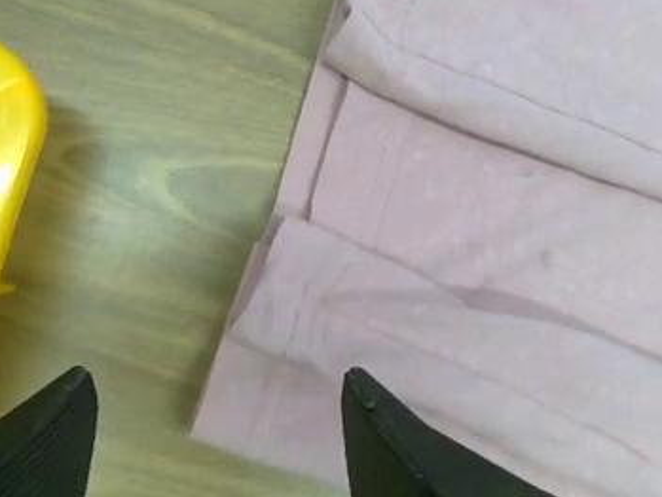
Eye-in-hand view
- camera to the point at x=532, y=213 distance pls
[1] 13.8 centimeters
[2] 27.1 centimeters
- 2
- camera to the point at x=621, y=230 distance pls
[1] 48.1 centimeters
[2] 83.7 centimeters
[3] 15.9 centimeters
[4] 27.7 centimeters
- 4
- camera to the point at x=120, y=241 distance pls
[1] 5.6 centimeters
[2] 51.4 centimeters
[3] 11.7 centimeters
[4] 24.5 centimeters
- 4
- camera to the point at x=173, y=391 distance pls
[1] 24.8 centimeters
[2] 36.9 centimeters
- 1
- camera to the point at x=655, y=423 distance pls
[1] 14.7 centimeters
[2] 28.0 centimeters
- 2
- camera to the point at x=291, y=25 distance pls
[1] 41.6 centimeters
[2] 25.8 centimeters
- 2
